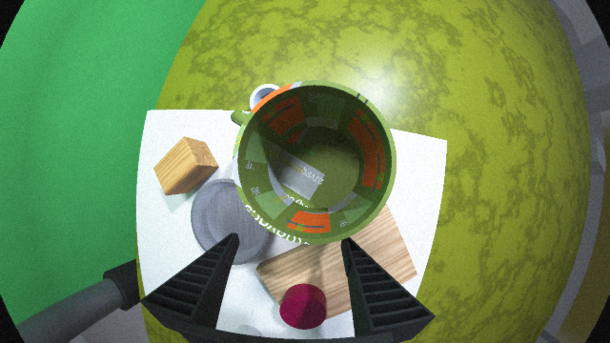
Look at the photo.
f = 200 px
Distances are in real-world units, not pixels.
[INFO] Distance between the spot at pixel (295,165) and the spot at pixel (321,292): 139 mm
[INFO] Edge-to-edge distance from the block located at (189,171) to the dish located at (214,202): 13 mm
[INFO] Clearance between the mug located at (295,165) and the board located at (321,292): 20 mm
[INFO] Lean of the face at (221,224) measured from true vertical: 90°
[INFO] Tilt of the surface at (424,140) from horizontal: 1°
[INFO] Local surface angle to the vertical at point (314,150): 90°
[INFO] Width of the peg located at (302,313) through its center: 48 mm
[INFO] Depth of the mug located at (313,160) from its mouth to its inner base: 101 mm
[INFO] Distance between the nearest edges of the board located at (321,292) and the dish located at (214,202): 12 mm
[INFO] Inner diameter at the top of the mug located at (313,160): 87 mm
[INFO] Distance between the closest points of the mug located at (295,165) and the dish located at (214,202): 18 mm
